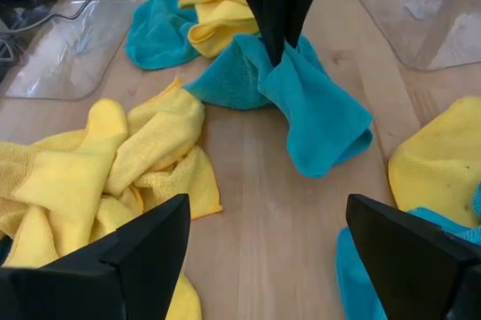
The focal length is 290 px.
Which image half, left or right, should the arm drop a lid in so it shares a side with the part of the yellow cloth located at (470, 142)?
=> right
If a hand at the photo's centre reaches for the yellow cloth located at (470, 142), does it go left or right?
=> right
